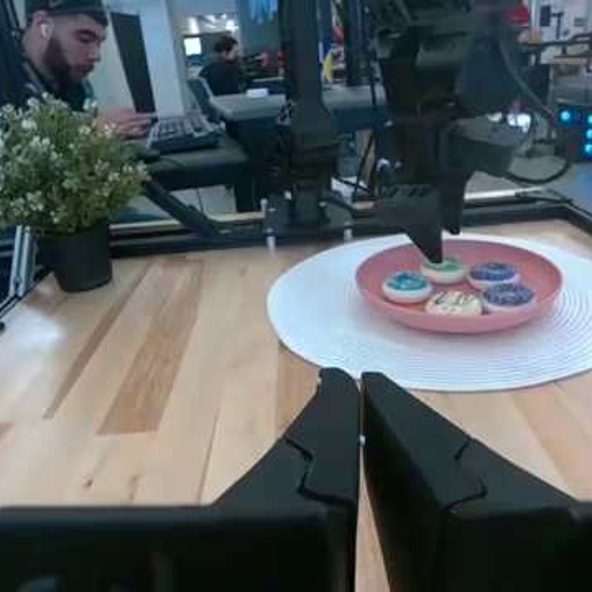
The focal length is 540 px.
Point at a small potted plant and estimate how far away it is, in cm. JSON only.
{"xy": [61, 175], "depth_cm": 55.4}
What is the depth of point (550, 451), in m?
0.339
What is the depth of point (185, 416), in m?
0.403
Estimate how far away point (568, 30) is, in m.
3.512
